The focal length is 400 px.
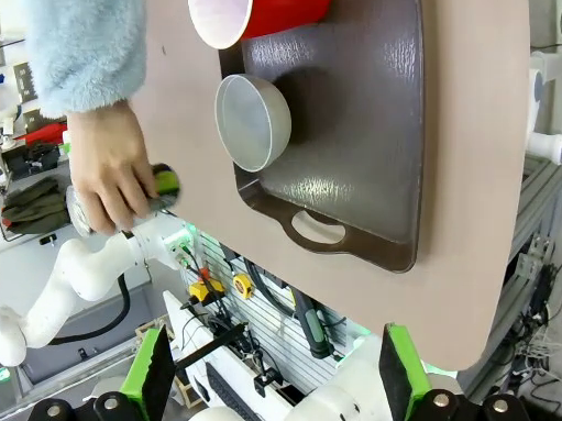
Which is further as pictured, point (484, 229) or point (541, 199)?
point (541, 199)

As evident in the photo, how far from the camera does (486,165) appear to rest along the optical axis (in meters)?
0.30

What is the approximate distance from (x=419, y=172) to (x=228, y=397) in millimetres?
1280

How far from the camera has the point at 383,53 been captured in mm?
331

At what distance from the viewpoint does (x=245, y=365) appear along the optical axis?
43.97 inches

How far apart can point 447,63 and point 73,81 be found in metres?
0.30

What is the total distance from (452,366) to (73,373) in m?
4.57

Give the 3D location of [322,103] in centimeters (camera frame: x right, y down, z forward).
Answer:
(4.5, -11.3, 41.2)

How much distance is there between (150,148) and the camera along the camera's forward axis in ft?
2.79

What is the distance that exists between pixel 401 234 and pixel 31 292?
464.1 cm

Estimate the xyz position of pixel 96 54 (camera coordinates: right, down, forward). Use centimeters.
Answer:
(-13.9, -12.1, 26.5)

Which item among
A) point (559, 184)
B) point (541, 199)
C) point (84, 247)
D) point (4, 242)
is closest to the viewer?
point (541, 199)

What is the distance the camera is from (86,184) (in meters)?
0.32

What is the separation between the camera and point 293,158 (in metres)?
0.48

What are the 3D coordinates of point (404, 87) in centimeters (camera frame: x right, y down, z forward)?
(10.9, -10.9, 33.0)

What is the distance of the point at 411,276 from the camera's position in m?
0.40

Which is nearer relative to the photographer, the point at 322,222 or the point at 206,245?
the point at 322,222

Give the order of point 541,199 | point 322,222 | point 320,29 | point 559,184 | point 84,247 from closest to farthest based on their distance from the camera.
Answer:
point 320,29, point 322,222, point 541,199, point 559,184, point 84,247

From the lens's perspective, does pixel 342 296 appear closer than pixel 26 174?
Yes

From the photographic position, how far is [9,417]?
2.78m

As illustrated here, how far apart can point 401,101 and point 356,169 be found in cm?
9.4

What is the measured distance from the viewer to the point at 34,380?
378.7 centimetres

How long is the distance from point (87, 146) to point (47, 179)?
4238 millimetres
